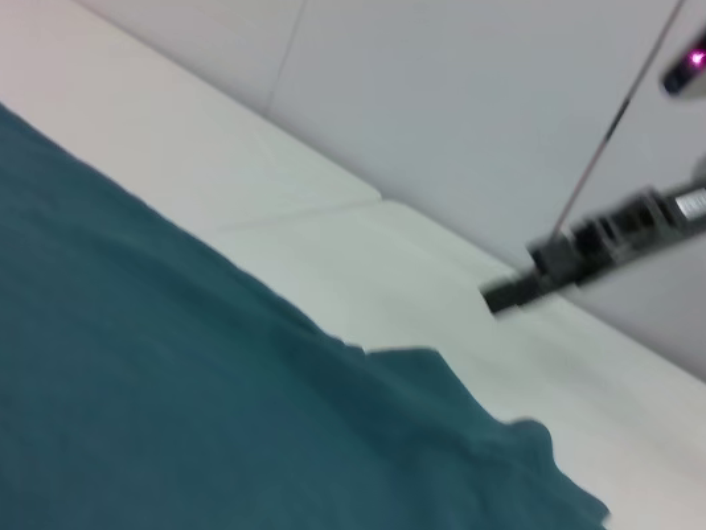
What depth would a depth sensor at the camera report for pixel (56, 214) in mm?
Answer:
550 millimeters
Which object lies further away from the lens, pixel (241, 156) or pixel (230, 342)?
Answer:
pixel (241, 156)
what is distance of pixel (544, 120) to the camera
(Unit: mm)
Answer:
844 millimeters
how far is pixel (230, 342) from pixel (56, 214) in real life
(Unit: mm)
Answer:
160 millimeters
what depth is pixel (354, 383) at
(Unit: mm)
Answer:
496 millimeters
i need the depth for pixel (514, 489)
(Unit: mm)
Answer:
466 millimeters
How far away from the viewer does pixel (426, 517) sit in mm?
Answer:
423 millimeters
